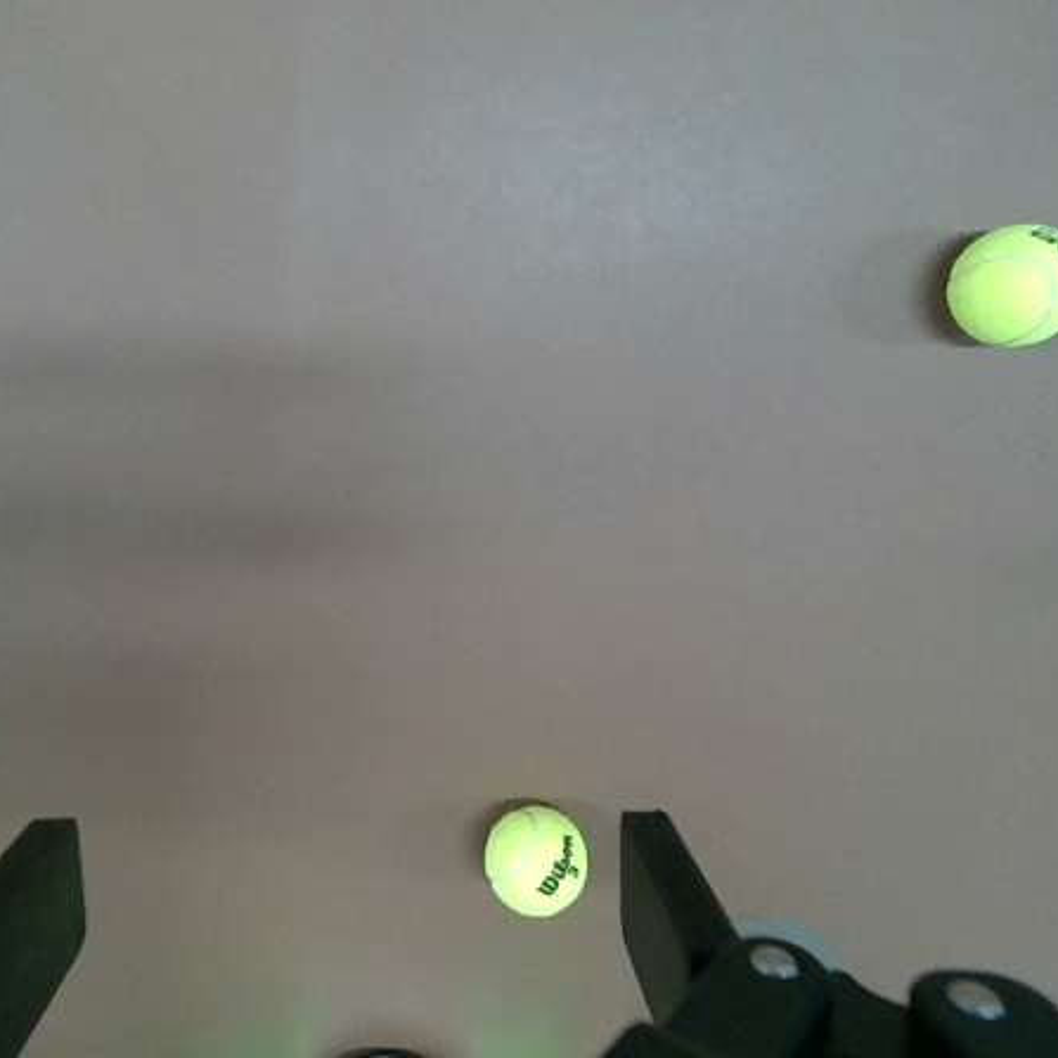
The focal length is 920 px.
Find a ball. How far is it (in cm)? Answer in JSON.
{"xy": [1018, 282], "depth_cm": 48.5}
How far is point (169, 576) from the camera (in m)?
0.598
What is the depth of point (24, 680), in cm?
61.9
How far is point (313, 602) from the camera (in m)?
0.600
